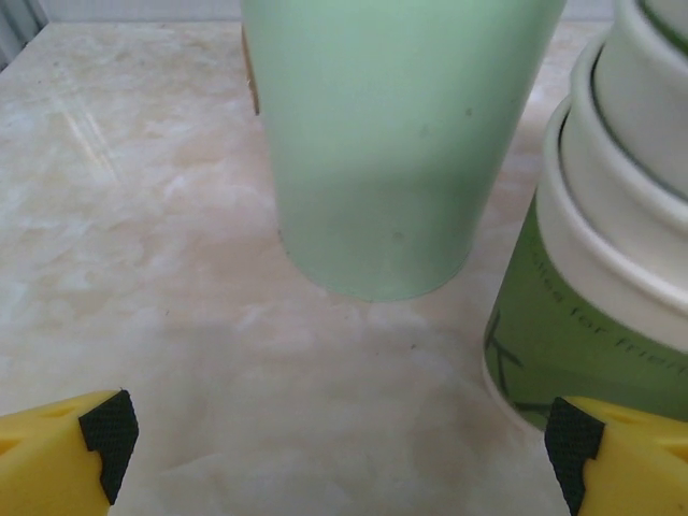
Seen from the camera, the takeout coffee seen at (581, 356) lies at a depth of 0.11 m.
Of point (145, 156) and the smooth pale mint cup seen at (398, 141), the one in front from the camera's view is the smooth pale mint cup seen at (398, 141).
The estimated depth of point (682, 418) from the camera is 0.11 m.
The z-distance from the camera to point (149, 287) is 0.21 m.
